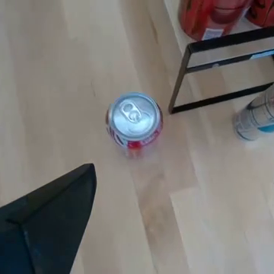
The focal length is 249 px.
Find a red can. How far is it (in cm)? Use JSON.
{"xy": [135, 121], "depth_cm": 26.5}
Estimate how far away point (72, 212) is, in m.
0.083
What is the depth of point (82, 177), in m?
0.090
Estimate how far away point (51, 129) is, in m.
0.377
